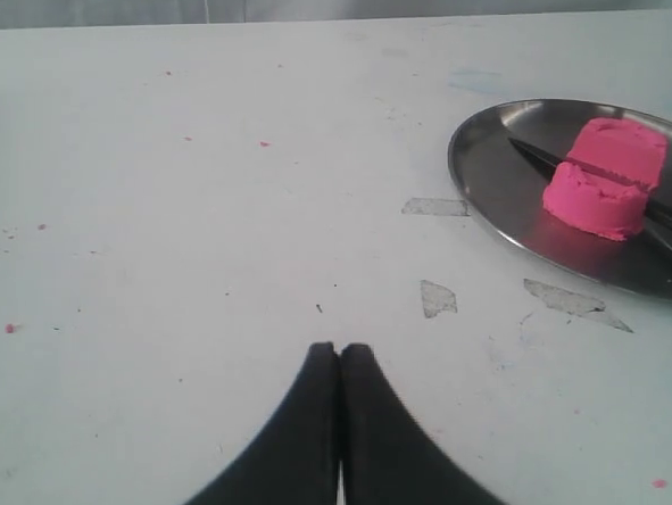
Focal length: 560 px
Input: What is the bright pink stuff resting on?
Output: On a round metal plate.
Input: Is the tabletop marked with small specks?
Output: Yes, it has small specks.
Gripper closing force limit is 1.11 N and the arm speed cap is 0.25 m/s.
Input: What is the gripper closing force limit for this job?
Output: The gripper closing force limit is 1.11 N.
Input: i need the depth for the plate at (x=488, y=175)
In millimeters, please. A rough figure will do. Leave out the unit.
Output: 439
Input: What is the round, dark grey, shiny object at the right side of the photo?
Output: It is a metal plate or shallow pan.
